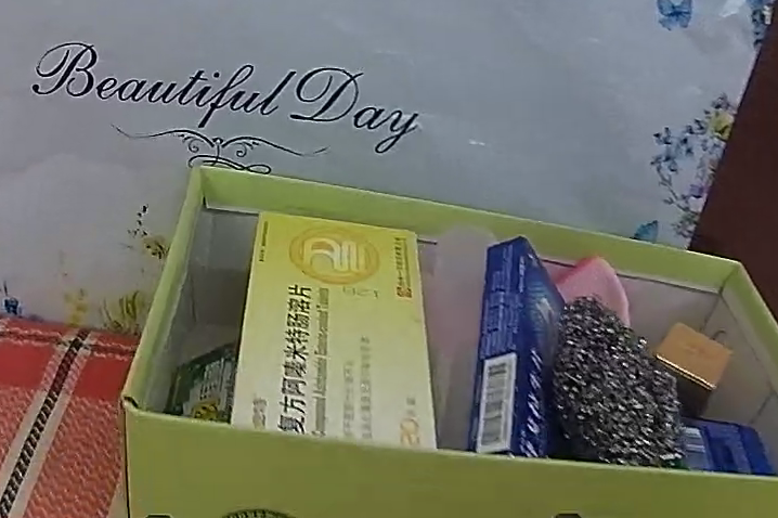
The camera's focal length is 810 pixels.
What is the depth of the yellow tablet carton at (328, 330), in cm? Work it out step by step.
Real size ≈ 6.6 cm
Edge pixels: (243, 319), (427, 343)
Size in the image = √((427 - 243)² + (343 - 319)²) = 186 px
Distance = focal length × real size / size in the image = 810 × 6.6 / 186 = 28.7 cm
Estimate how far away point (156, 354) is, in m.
0.265
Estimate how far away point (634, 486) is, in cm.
25.8
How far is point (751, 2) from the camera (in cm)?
32.2
